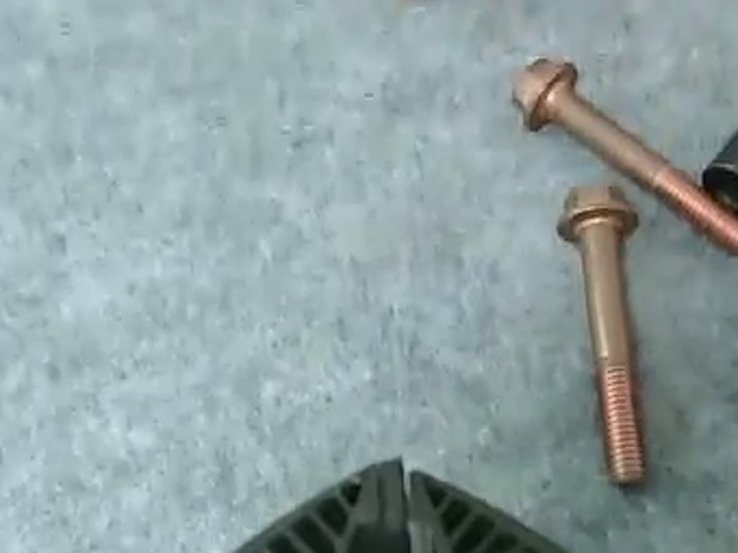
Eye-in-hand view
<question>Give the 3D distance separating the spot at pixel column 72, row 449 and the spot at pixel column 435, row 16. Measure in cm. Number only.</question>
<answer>15.9</answer>
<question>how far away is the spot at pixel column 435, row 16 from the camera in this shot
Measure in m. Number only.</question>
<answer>0.296</answer>
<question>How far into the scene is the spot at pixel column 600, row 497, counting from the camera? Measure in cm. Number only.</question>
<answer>22.1</answer>
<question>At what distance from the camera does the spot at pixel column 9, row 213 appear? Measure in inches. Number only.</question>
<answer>11.2</answer>
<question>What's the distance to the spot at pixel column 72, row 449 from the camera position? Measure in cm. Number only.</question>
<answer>24.8</answer>
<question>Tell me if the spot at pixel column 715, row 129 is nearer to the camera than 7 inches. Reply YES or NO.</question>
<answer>NO</answer>
